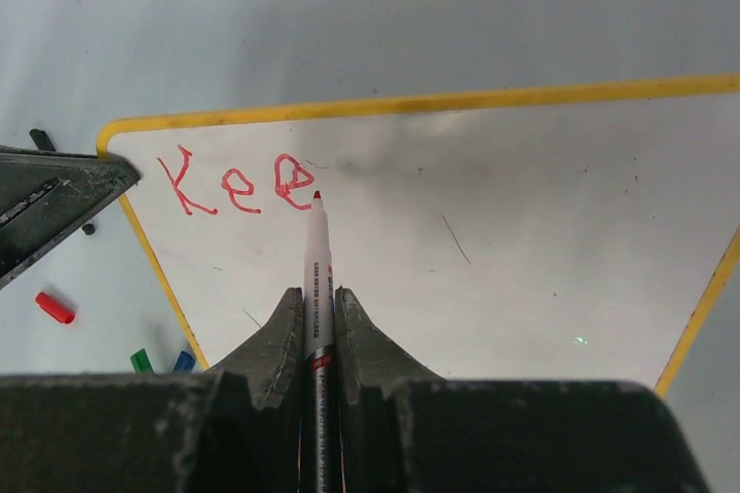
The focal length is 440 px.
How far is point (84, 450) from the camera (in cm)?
3.2
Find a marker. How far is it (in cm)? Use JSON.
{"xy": [321, 435], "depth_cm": 9.2}
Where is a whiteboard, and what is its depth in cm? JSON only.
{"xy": [587, 195], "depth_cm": 19.0}
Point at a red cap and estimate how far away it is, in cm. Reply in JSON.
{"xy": [54, 308], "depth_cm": 41.3}
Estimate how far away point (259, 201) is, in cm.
22.7
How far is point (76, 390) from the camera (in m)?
0.03
